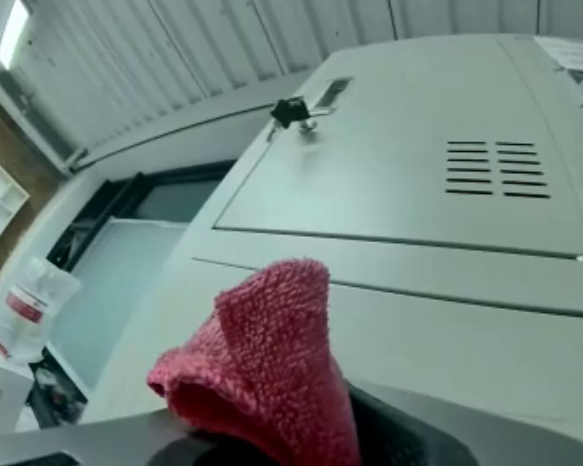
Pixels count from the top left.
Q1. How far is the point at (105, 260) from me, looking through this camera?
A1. The depth is 201.7 cm.

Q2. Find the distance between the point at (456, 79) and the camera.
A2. Close to 23.8 cm.

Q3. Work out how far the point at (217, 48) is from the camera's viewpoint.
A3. 157.9 cm.

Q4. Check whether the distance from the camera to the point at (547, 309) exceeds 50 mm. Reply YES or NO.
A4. YES.

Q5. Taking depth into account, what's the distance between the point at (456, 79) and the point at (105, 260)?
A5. About 251.5 cm apart.

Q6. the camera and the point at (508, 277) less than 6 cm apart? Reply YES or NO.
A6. NO.

